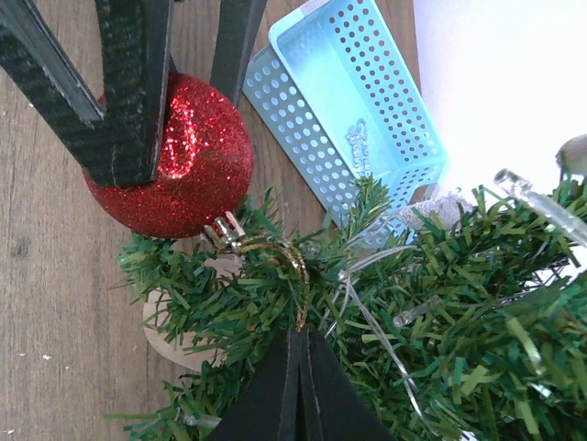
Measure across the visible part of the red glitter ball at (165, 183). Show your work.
Physical span ≈ 4.6 cm
Opposite edges: (128, 227), (233, 105)
Span in the image = sqrt((233 - 128)^2 + (227 - 105)^2) = 161 px
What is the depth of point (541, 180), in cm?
56.9
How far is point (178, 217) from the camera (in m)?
0.097
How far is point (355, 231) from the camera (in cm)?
25.8
